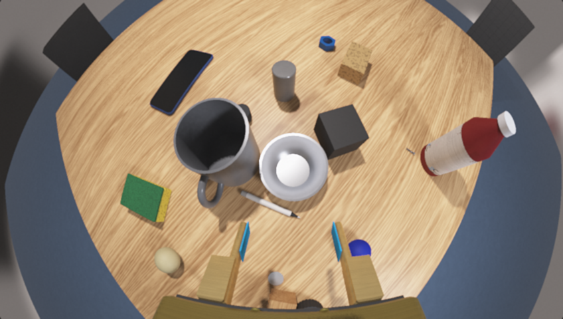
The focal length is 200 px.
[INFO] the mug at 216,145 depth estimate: 31.3 centimetres
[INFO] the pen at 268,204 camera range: 28.5 centimetres
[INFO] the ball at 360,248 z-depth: 23.8 centimetres
